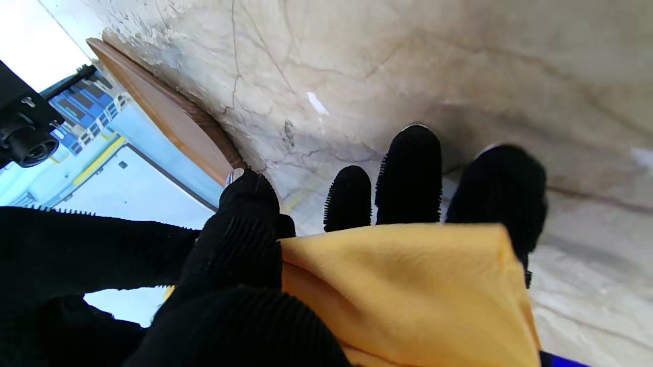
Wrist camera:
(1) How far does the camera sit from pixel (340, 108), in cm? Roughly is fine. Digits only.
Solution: 11
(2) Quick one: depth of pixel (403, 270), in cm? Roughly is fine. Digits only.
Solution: 7
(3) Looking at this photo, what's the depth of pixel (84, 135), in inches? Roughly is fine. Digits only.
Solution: 30
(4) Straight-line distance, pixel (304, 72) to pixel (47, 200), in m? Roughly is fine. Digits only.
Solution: 0.93
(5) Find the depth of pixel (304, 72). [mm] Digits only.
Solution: 110
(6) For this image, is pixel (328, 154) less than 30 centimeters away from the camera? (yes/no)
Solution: Yes.
